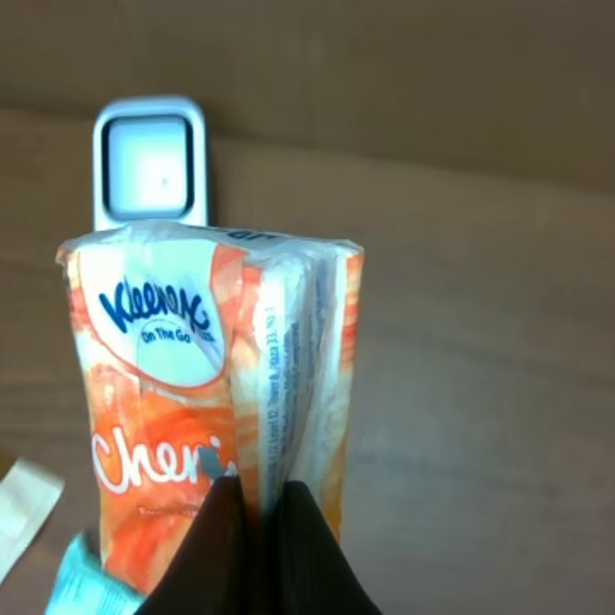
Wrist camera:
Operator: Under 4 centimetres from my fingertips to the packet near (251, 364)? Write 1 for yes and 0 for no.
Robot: 1
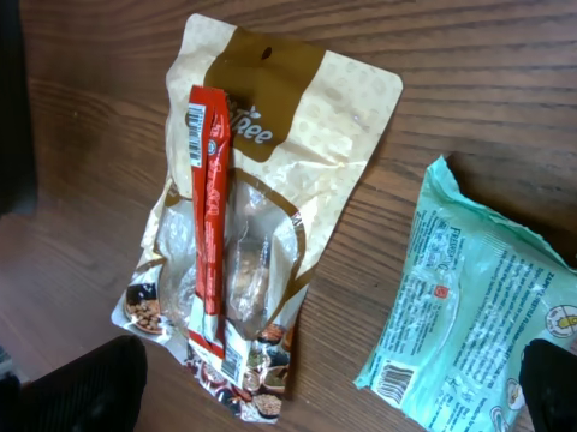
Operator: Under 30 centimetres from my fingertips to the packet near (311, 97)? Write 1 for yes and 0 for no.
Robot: 1
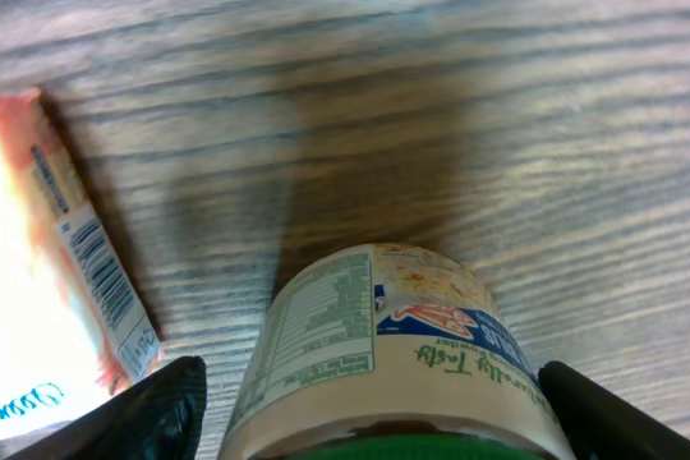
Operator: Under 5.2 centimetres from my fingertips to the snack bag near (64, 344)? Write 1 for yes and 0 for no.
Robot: 0
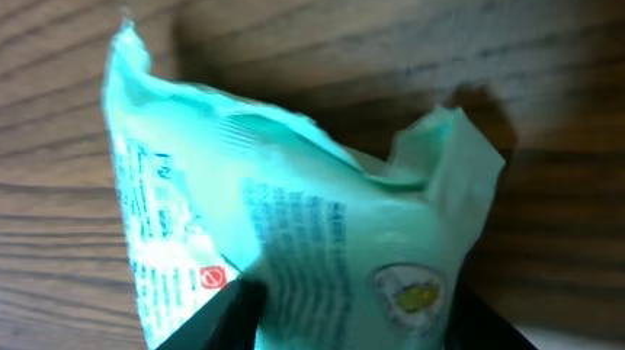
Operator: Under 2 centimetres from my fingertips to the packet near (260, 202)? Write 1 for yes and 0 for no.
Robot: 0
